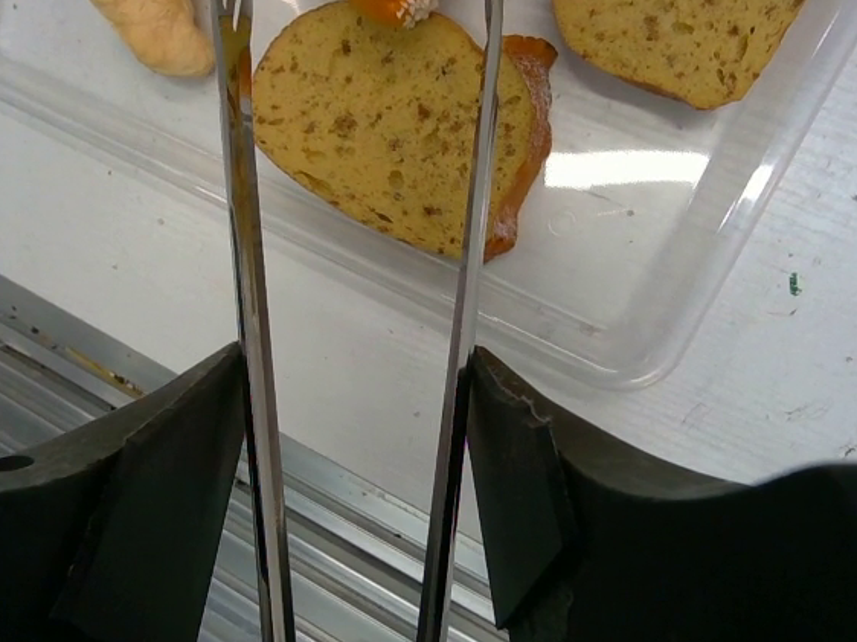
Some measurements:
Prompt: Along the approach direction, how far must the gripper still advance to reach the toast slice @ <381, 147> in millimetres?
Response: Approx. 104 millimetres

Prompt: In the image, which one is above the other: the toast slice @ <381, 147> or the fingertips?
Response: The toast slice @ <381, 147>

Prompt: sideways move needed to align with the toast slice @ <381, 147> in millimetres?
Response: 6 millimetres right

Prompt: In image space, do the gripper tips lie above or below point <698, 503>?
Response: Above

